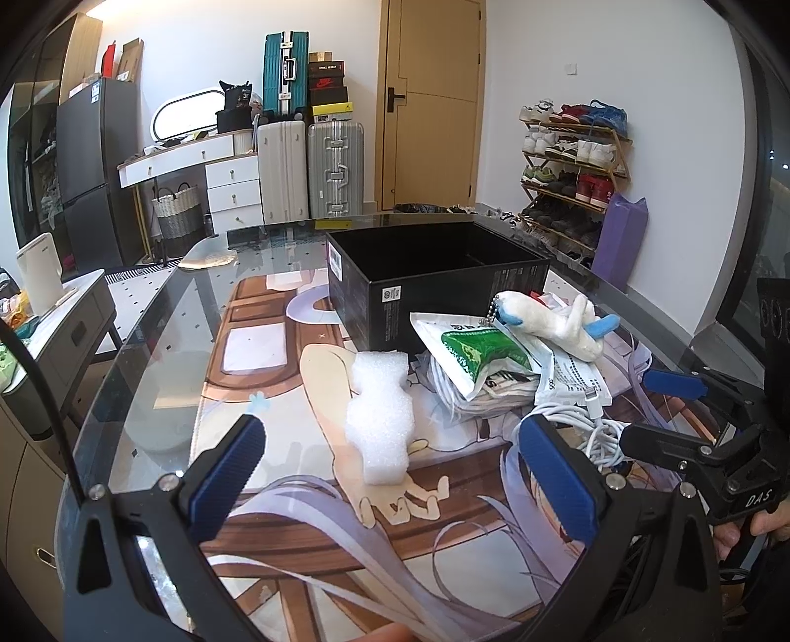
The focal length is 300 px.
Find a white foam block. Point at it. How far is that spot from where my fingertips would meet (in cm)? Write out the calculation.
Where the fingertips would meet: pixel (393, 407), depth ≈ 13.1 cm
White foam block: pixel (379, 418), depth ≈ 16.5 cm
Forward = object depth − fingertip depth = 16.5 − 13.1 = 3.4 cm
Right of the fingertips ≈ -0.7 cm
Down from the fingertips ≈ 1.5 cm
Straight-line distance = √(forward² + right² + down²) = √(3.4² + (-0.7)² + 1.5²) = 3.8 cm
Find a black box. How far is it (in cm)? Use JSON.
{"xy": [322, 97], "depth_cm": 147.0}
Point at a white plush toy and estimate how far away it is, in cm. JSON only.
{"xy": [577, 331], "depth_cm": 18.2}
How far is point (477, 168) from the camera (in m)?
2.418
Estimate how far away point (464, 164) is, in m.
2.368
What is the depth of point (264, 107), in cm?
134.8
